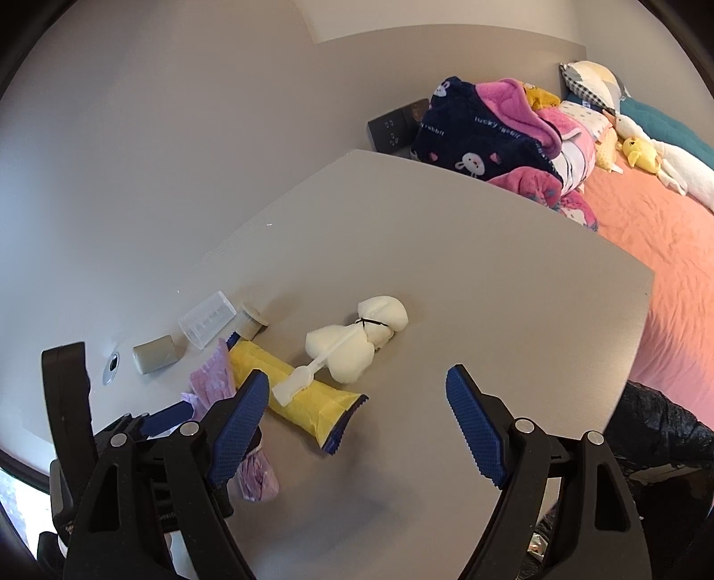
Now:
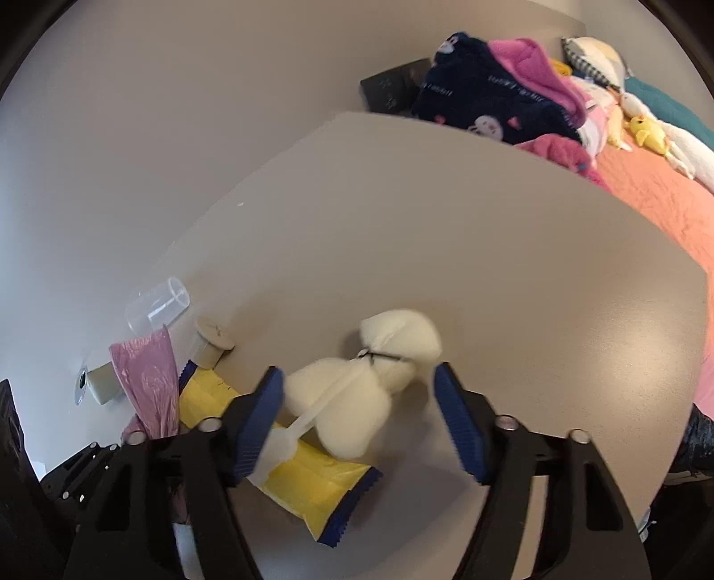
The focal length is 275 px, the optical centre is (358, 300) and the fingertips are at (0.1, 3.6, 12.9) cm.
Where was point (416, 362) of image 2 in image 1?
[391, 327]
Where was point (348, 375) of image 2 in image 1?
[349, 332]
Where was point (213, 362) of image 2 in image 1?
[252, 334]
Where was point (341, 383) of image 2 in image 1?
[344, 337]
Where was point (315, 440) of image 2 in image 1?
[326, 372]
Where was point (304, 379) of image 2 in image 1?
[321, 334]
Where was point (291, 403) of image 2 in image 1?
[310, 349]
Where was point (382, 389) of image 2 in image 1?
[369, 342]
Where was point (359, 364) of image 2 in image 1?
[356, 326]
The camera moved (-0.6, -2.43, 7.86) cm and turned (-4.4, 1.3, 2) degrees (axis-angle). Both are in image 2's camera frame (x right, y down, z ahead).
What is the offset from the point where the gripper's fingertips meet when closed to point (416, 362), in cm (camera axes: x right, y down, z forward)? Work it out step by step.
Same point in image 1: (391, 327)
Lens distortion: small
Without the rotation = (391, 327) rotated by (4.4, -1.3, -2) degrees = (385, 305)
Disparity in y = 305 - 362 = -57 px
Pixels from centre = 305 - 300 = 5 px
Depth = (focal length * move down - pixels from centre * move ahead) / disparity = (275 * (-2.43) - 5 * 7.86) / (-57) = (-668.25 - 39.3) / (-57) = -707.55 / (-57) = 12.4 cm
Right of the camera = (x - centre x) * depth / focal length = (416 - 358) * 12.4 / 275 = 2.6 cm
Down from the camera = (y - centre y) * depth / focal length = (362 - 300) * 12.4 / 275 = 2.8 cm
Offset = (right, down, depth) - fingertips = (2.6, 2.8, 12.4) - (0.1, 3.6, 12.9) = (2.5, -0.8, -0.5) cm
Is that point where the fingertips would close? maybe
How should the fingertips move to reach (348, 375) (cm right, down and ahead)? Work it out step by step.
Same point in image 1: (349, 332)
Lens distortion: small
Without the rotation = (349, 332) rotated by (4.4, -1.3, -2) degrees = (344, 311)
Disparity in y = 311 - 375 = -64 px
Pixels from centre = 311 - 300 = 11 px
Depth = (focal length * move down - pixels from centre * move ahead) / disparity = (275 * (-2.43) - 11 * 7.86) / (-64) = (-668.25 - 86.46) / (-64) = -754.71 / (-64) = 11.8 cm
Right of the camera = (x - centre x) * depth / focal length = (348 - 358) * 11.8 / 275 = -0.4 cm
Down from the camera = (y - centre y) * depth / focal length = (375 - 300) * 11.8 / 275 = 3.2 cm
Offset = (right, down, depth) - fingertips = (-0.4, 3.2, 11.8) - (0.1, 3.6, 12.9) = (-0.5, -0.4, -1.1) cm
Is that point where the fingertips would close? yes
